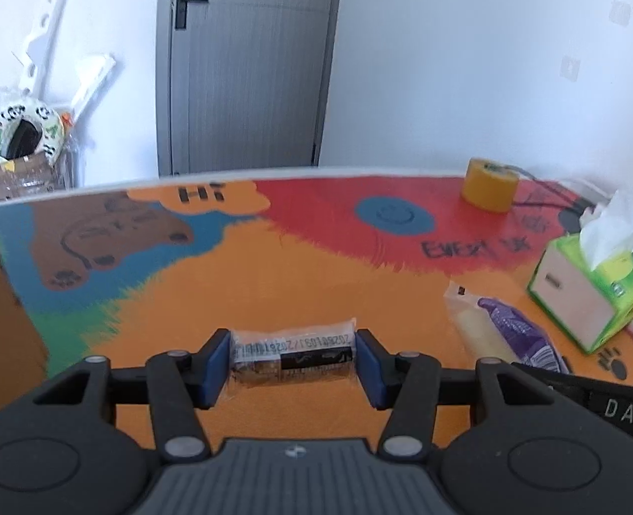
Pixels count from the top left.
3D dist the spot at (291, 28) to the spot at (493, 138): 120 centimetres
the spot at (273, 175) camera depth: 47 centimetres
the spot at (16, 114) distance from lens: 101 centimetres
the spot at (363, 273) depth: 32 centimetres
